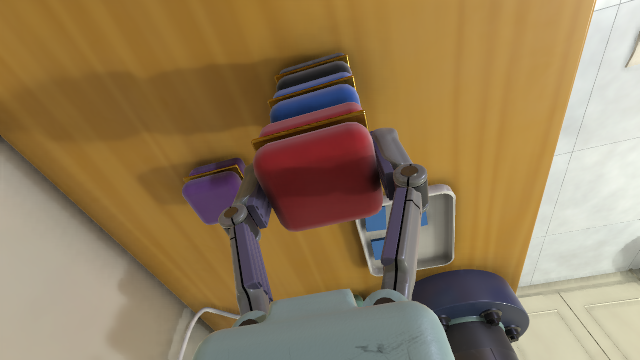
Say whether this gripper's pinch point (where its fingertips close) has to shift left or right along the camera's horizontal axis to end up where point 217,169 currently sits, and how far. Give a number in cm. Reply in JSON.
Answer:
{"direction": "left", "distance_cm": 8.9}

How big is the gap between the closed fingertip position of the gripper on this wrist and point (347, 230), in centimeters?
19.3

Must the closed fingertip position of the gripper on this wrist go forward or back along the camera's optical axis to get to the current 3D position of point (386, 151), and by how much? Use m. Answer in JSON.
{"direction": "back", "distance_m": 0.017}

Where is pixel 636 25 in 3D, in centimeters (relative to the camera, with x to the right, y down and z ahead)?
(113.1, -55.2, 96.8)

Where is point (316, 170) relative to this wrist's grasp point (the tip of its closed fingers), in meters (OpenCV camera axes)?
(-0.002, 0.000, -0.021)

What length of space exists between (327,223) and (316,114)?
51 millimetres

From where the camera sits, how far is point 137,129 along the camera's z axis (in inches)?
9.14

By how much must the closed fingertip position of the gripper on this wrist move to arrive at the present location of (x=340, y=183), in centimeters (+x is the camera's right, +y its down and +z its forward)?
(0.8, 0.5, -1.7)

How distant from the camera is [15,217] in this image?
0.23m

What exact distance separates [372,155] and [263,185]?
4.7cm

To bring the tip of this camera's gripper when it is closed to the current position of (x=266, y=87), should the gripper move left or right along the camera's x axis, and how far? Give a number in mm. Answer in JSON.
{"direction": "left", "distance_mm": 42}

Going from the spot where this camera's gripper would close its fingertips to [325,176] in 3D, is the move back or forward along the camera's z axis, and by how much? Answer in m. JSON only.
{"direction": "back", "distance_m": 0.019}

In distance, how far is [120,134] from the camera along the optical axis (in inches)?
9.24

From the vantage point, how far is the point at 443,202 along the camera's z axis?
0.925ft

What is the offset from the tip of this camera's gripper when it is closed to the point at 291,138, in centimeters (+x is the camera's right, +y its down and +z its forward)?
(-1.2, -1.3, -1.7)

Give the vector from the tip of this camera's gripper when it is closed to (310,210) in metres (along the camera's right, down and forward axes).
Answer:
(-0.005, 0.017, -0.008)

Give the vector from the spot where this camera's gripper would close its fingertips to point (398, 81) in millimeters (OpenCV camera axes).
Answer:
(61, -73, 81)

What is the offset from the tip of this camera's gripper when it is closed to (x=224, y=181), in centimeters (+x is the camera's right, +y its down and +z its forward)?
(-7.9, 0.5, 9.2)

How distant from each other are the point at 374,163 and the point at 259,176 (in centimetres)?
4.8

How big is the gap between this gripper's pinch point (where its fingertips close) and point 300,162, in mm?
24
